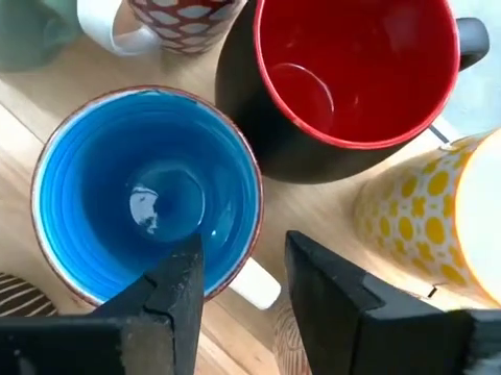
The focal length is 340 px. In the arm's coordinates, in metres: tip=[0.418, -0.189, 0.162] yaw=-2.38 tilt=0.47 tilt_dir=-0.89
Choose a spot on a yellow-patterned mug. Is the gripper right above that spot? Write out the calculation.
Yellow-patterned mug: at (450, 208)
Spot straight below the gripper: (220, 234)
Error right in the image: about 0.086 m
Error up in the image: about 0.013 m
Image right, in the arm's axes = (cos(yaw), sin(yaw)) = (cos(-2.38), sin(-2.38)) = (-0.724, -0.690)
Image up, in the arm's axes = (-sin(yaw), cos(yaw)) = (0.690, -0.724)
Move = error right * image right + error up * image up = 0.086 * (-0.724, -0.690) + 0.013 * (0.690, -0.724) = (-0.053, -0.069) m
Target = tip + move = (0.418, -0.189) + (-0.053, -0.069) = (0.365, -0.258) m
Distance to move = sqrt((-0.053)^2 + (-0.069)^2) = 0.087 m
Lined up (within 0.02 m)? 0.087 >= 0.02, so no
